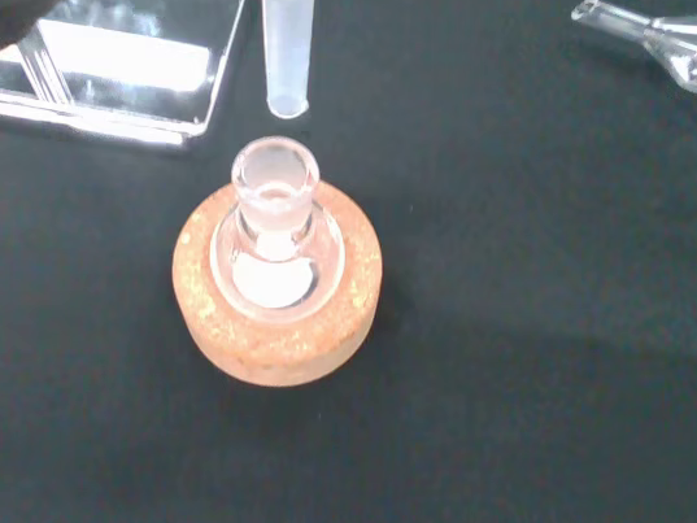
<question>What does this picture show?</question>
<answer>It shows a small glass flask held in a cork ring on a dark surface, with other clear and translucent items partly in view around it.</answer>
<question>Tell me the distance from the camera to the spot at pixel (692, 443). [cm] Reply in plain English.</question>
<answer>30.8 centimeters or so.</answer>
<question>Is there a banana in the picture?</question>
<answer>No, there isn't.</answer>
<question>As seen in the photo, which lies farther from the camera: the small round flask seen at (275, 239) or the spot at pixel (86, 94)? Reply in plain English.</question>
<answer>It would be the spot at pixel (86, 94).</answer>
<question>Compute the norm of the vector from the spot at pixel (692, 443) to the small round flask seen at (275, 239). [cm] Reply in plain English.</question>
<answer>Straight line: 17.8 centimeters.</answer>
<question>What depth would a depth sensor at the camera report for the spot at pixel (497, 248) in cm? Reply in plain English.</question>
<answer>Depth: 33.9 centimeters.</answer>
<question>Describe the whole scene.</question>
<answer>A small clear glass flask sits in a cork ring on a dark surface. Above it is the end of a translucent whitish tube, with part of a clear, shiny tray-like object at the top left. Part of another clear glass piece is at the top right.</answer>
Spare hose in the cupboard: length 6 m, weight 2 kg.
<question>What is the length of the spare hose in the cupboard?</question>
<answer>6 m</answer>
